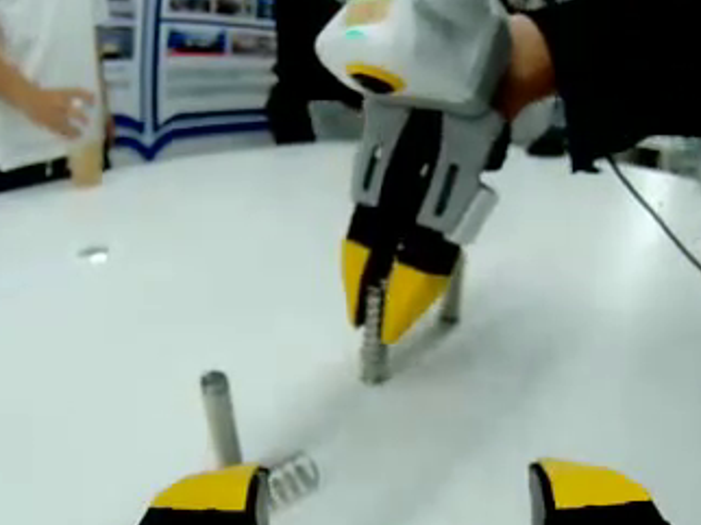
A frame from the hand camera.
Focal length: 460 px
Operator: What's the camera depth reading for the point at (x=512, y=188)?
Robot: 0.855 m.
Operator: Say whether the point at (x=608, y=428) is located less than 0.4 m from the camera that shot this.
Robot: Yep.
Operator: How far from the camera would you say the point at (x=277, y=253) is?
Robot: 0.472 m.
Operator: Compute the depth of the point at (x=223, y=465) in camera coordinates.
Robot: 0.178 m.
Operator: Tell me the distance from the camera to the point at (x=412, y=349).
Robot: 0.302 m.
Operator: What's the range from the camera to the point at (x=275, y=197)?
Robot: 0.712 m.
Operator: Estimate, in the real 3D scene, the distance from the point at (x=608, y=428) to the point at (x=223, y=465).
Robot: 0.200 m.
